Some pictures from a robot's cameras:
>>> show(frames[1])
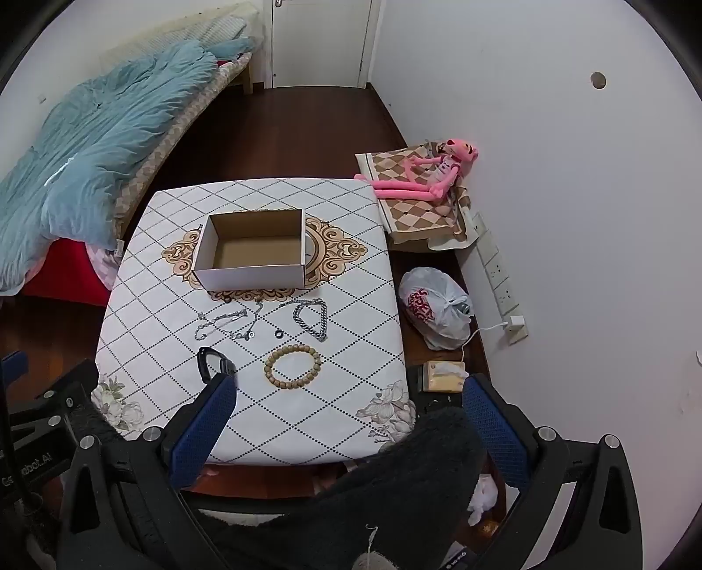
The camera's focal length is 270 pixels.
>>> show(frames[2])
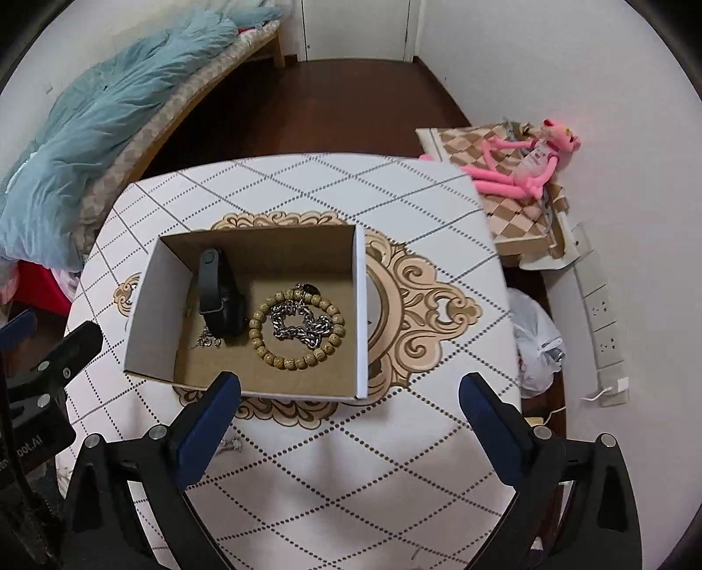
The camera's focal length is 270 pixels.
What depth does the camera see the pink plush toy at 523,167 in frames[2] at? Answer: 54.6 cm
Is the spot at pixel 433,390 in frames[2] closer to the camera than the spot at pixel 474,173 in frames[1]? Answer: yes
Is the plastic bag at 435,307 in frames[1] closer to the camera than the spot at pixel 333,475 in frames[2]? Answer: no
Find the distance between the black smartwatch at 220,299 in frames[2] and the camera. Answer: 19.3 cm
